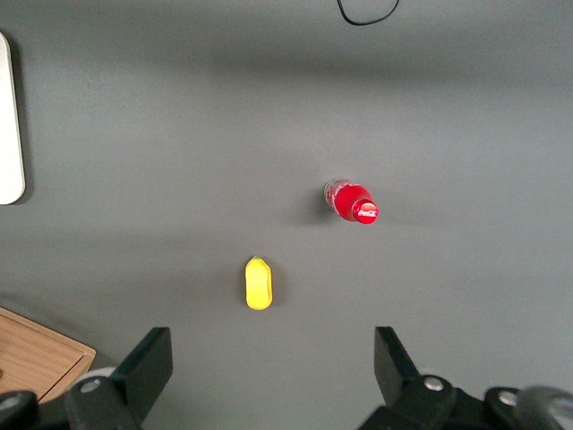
Q: How much distance separates the camera from the spot at [194, 417]? Round it.
A: In this image, the depth of the spot at [194, 417] is roughly 26 inches.
Q: How much distance separates the camera from the spot at [112, 184]? Round it.
A: In this image, the depth of the spot at [112, 184] is roughly 23 inches.
Q: How much distance separates the camera from the spot at [386, 417]? Round it.
A: In this image, the depth of the spot at [386, 417] is roughly 3 inches.
Q: How much distance separates the camera from the spot at [323, 130]? Round it.
A: In this image, the depth of the spot at [323, 130] is roughly 23 inches.
Q: How much distance separates the camera from the spot at [338, 370]? Round it.
A: In this image, the depth of the spot at [338, 370] is roughly 26 inches.
Q: How much distance separates the camera from the spot at [106, 103]? Round it.
A: In this image, the depth of the spot at [106, 103] is roughly 22 inches.
